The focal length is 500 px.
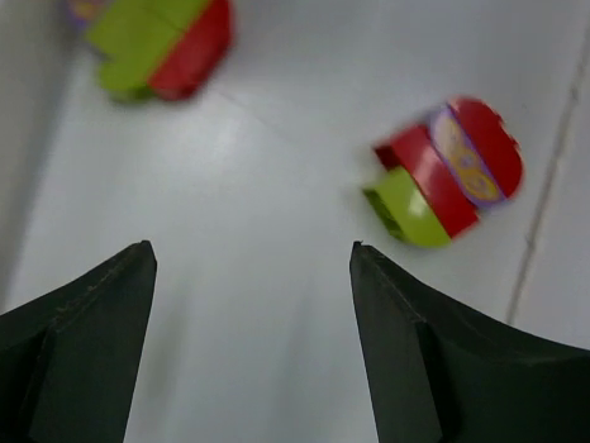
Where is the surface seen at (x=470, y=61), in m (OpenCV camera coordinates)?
(0.104, -0.095, 0.294)

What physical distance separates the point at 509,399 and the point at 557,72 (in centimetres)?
30.1

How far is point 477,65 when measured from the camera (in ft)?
0.967

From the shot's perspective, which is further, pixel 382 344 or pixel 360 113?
pixel 360 113

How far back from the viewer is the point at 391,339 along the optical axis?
105mm

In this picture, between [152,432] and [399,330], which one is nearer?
[399,330]

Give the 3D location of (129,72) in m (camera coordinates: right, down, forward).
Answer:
(-0.083, -0.074, 0.241)

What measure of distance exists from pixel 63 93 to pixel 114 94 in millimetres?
42

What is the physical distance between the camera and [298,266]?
28.5 cm

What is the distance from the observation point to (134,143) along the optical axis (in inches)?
10.68

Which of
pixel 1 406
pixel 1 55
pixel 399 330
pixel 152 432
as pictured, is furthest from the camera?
pixel 152 432

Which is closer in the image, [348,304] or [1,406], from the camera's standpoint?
[1,406]

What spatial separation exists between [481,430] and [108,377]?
0.080m

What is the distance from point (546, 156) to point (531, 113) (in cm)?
2.7

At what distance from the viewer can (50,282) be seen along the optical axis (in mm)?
268

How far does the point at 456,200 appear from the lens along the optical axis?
26.3 cm

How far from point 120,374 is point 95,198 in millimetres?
173

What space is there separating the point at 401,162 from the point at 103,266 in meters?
0.177

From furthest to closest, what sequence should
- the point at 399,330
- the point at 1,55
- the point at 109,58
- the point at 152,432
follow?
1. the point at 152,432
2. the point at 109,58
3. the point at 1,55
4. the point at 399,330

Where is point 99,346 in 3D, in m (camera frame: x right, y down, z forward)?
(-0.041, 0.026, 0.104)

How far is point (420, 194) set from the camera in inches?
10.26

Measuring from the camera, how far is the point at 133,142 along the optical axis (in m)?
0.271

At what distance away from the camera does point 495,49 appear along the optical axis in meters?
0.296
